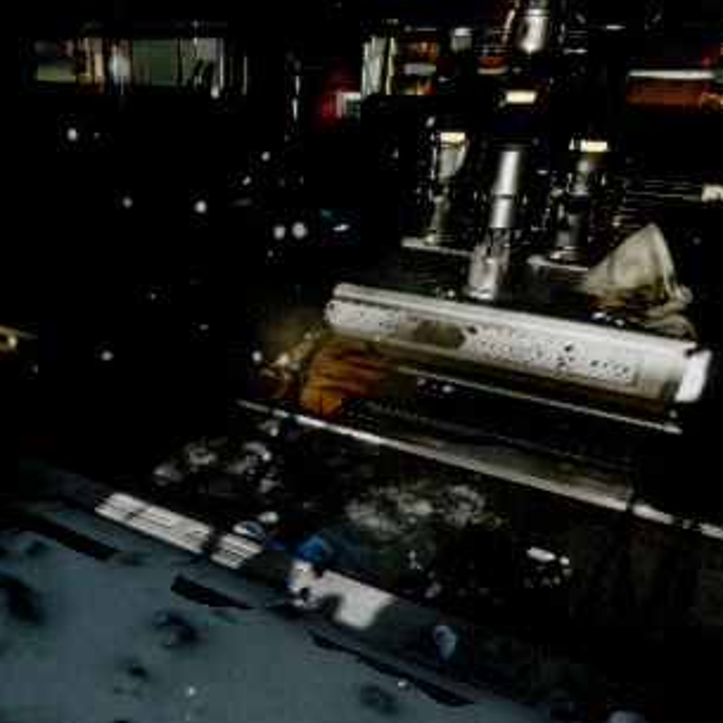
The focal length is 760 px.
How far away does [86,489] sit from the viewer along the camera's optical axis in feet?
12.8

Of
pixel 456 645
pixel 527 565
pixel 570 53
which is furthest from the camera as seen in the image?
pixel 570 53

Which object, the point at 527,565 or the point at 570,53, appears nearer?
the point at 527,565

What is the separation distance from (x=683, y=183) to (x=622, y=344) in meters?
2.10

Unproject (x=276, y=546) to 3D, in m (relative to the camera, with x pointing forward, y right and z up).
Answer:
(3.65, -0.43, -0.92)

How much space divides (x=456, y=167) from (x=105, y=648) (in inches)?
200

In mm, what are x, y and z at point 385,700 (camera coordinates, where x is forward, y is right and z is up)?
(2619, 90, -1234)

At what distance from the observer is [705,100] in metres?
7.30

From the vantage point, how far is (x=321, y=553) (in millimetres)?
3626

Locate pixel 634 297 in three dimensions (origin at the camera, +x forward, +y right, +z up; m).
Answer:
(6.73, 2.13, 0.43)

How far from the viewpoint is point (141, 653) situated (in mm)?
2674

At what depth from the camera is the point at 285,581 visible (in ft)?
10.8

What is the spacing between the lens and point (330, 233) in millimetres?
9176

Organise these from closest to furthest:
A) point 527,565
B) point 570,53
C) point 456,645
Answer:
point 456,645, point 527,565, point 570,53

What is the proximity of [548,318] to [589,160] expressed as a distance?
3.71 ft

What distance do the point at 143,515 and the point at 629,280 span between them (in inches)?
190

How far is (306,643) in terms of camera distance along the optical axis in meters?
2.92

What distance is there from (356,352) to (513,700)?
3.77 metres

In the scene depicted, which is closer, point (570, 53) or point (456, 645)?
point (456, 645)

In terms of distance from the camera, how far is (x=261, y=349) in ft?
20.5

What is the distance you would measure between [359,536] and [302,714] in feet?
4.45

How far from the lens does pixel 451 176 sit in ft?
22.1
